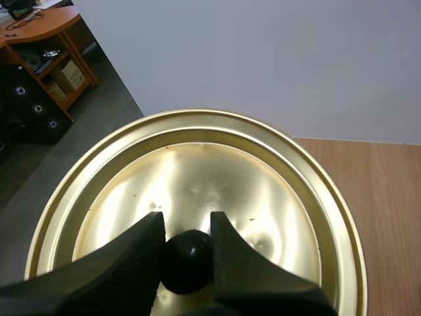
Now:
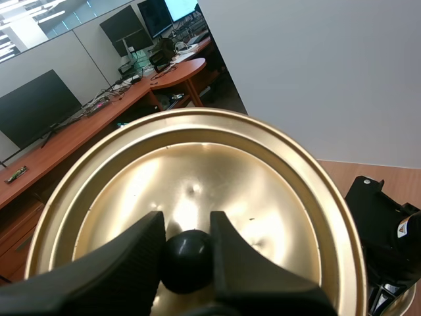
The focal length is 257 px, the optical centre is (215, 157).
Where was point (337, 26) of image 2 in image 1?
out of view
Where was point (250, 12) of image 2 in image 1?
out of view
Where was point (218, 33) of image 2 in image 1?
out of view
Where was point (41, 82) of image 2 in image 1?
out of view
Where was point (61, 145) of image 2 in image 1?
out of view
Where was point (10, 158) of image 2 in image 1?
out of view
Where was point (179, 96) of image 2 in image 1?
[54, 53]
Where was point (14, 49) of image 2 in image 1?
out of view
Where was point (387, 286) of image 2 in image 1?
hidden
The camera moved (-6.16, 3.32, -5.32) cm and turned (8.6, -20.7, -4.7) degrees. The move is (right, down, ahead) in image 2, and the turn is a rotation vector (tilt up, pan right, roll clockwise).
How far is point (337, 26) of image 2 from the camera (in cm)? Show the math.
Same point in image 1: out of view, so can't triangulate
Depth by eye ≈ 42.7 cm
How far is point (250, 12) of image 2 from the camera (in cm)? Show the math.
Same point in image 1: out of view, so can't triangulate
Depth by eye ≈ 48.4 cm
